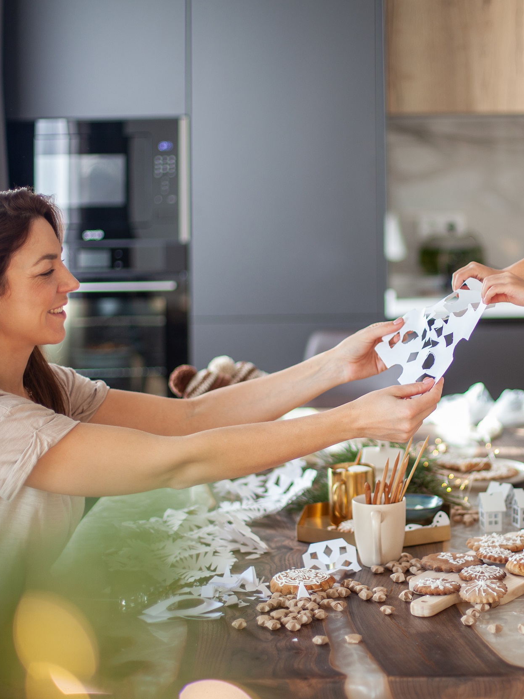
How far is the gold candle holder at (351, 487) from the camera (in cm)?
127.6
